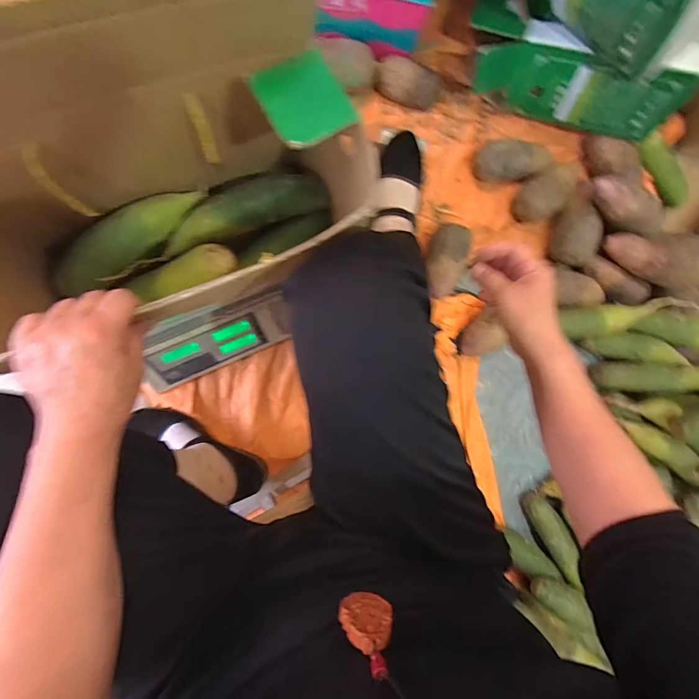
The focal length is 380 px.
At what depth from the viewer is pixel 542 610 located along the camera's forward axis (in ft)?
2.254

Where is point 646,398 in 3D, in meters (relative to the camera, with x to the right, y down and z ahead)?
(0.570, 0.093, 0.733)

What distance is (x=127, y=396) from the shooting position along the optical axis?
0.294 meters

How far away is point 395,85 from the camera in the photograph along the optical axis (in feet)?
2.167

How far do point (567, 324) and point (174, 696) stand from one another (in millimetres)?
763

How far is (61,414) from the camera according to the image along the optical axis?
0.880 ft

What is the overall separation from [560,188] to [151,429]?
82.4 centimetres

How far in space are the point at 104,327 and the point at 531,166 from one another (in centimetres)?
72.9

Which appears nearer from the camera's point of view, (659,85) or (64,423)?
(64,423)

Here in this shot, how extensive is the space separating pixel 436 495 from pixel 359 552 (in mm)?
87

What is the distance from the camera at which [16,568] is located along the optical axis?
0.802 feet

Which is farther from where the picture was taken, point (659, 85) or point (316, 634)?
point (659, 85)

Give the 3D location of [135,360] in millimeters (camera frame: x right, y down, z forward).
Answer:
(-170, 9, 304)

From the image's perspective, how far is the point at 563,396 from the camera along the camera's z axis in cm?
35.5

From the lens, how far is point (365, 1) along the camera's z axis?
1.836ft

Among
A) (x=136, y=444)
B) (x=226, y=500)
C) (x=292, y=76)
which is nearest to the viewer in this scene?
(x=292, y=76)

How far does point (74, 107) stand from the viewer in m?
0.292

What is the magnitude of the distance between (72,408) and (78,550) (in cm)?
9.6

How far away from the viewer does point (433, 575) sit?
28.9cm

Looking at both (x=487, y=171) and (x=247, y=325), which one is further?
(x=487, y=171)

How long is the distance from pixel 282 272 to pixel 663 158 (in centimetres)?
83.7

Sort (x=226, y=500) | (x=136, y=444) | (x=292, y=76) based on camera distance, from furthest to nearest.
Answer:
(x=226, y=500) → (x=136, y=444) → (x=292, y=76)

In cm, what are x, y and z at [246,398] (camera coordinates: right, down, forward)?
(-18.1, 8.6, 66.8)
